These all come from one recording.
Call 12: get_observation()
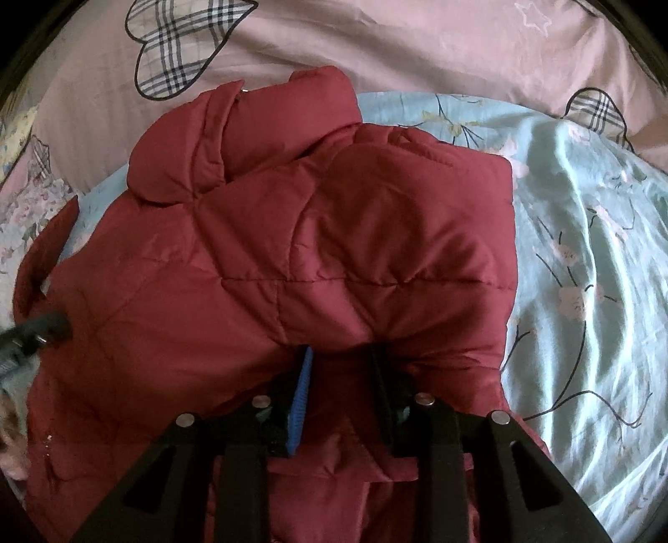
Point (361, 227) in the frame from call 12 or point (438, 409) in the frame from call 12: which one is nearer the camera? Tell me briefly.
Point (438, 409) in the frame from call 12.
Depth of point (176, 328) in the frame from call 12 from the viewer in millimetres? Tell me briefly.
114 mm or so.
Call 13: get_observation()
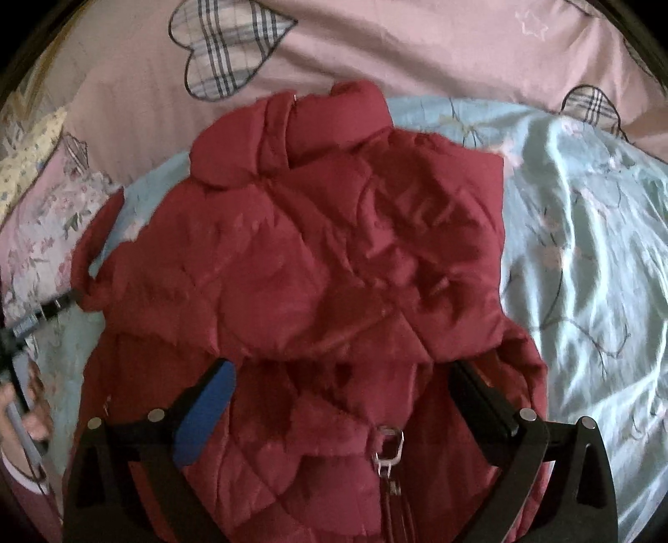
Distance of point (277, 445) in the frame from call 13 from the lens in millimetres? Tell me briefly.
It's about 142 mm away.
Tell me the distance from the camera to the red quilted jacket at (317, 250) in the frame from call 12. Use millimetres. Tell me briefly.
116 mm.
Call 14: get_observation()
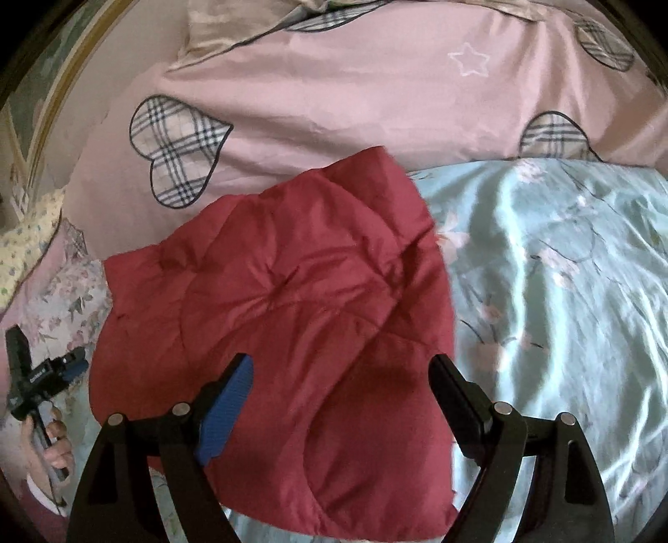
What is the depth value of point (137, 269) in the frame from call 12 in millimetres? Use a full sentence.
Point (137, 269) in the frame from call 12 sits about 128 mm away.
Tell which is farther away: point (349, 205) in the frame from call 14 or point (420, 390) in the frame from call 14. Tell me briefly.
Point (349, 205) in the frame from call 14 sits farther back.
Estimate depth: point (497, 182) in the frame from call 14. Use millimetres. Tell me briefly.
254 mm from the camera.
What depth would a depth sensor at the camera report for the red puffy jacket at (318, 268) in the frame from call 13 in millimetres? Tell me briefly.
Estimated at 189 mm.
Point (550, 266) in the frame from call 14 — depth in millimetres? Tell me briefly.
About 195 mm from the camera.
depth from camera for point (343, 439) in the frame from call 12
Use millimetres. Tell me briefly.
It's about 86 mm away.
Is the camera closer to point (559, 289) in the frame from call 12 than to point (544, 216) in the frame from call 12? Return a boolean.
true
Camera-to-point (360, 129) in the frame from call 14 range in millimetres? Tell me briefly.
The depth is 279 mm.
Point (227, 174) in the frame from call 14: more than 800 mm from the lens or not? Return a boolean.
false
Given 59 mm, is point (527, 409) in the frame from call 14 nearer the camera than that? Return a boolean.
false
